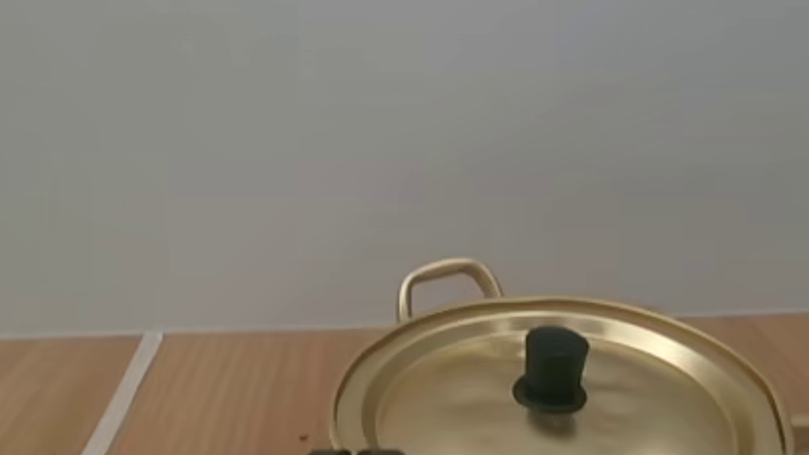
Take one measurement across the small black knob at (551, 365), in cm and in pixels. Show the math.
Real size: about 3.1 cm
Edge pixels: (548, 412), (554, 328)
Apparent size = sqrt((554 - 548)^2 + (412 - 328)^2) = 84 px
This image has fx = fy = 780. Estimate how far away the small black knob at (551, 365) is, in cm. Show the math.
Distance = focal length * real size / apparent size = 780 * 3.1 / 84 = 28.8 cm
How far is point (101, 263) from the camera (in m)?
0.479
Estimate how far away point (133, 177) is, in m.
0.454
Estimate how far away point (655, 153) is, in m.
0.467
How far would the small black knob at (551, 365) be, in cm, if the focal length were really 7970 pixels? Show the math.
Distance = focal length * real size / apparent size = 7970 * 3.1 / 84 = 294.1 cm
